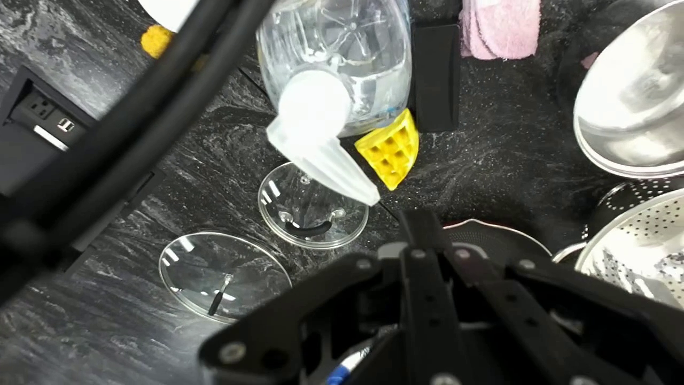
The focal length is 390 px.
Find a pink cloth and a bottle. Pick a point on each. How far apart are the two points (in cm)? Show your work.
Pink cloth: at (499, 22), depth ≈ 40.7 cm
Bottle: at (333, 43), depth ≈ 25.7 cm
Gap in the image plane ≈ 18.6 cm
Depth gap = 40.7 - 25.7 = 15.0 cm
Distance = sqrt(gap in the image plane^2 + depth gap^2) = sqrt(18.6^2 + 15.0^2) = 23.9 cm
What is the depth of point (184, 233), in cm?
68.9
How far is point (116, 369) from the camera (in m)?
1.019
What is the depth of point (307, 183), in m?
0.590
